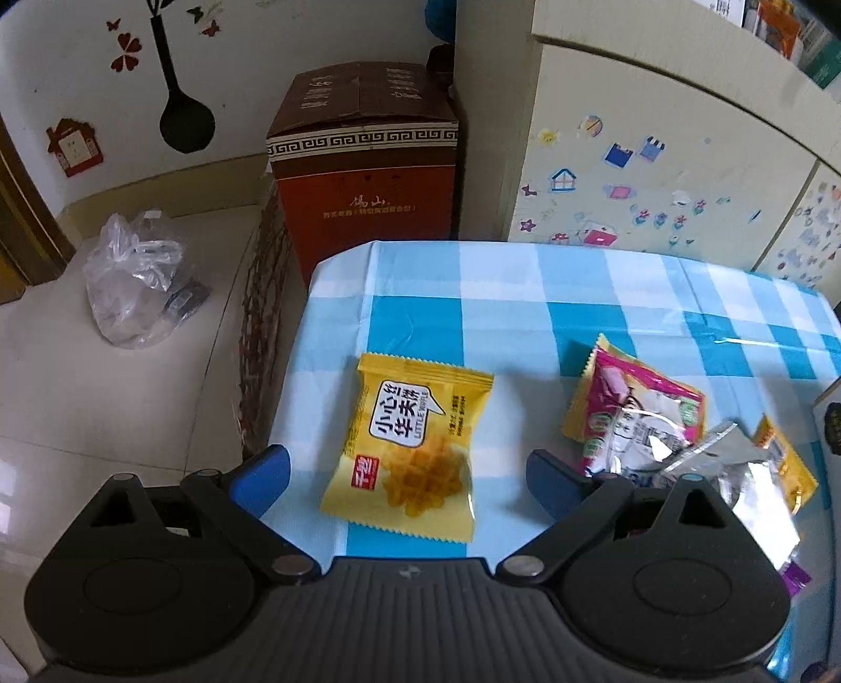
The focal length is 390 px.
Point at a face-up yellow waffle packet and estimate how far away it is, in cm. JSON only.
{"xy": [401, 475], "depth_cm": 16.7}
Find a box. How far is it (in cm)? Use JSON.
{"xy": [360, 143], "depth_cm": 36.3}
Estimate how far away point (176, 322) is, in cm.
57.1
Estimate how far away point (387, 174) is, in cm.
39.9
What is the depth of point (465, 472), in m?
0.166
